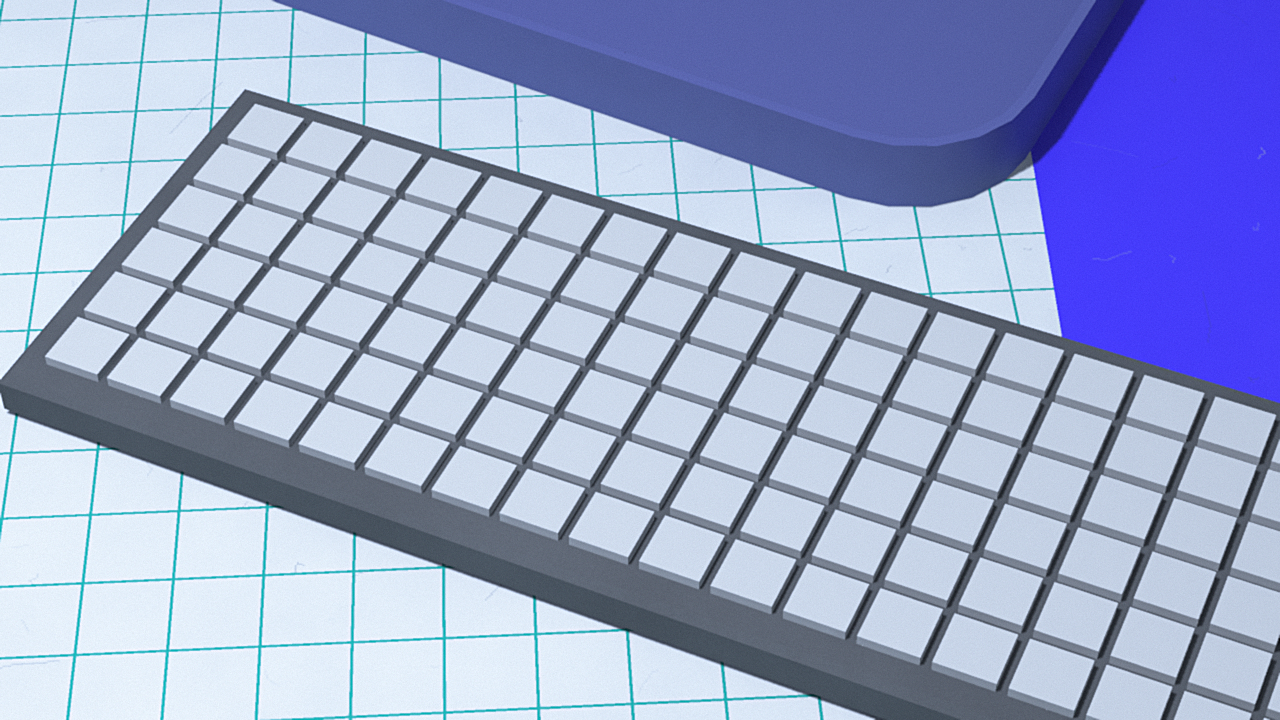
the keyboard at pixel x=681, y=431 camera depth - 0.68m
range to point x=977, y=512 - 0.66m
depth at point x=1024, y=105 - 0.76m
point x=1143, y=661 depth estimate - 0.63m
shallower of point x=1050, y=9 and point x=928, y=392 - point x=928, y=392
